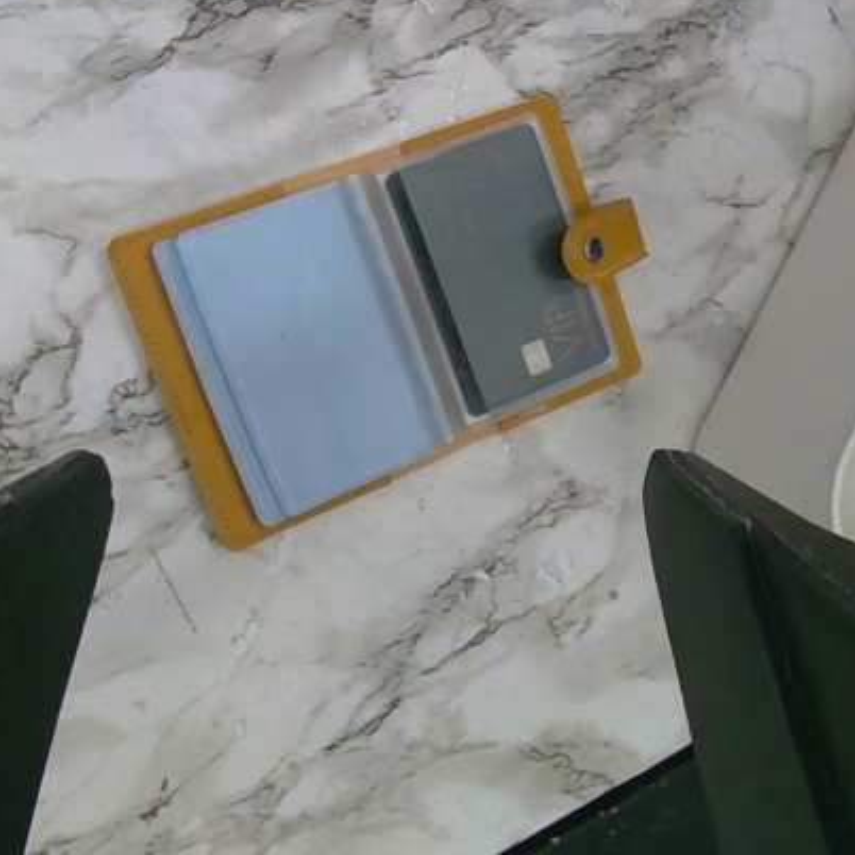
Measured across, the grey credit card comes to 0.049 meters.
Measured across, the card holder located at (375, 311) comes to 0.100 meters.
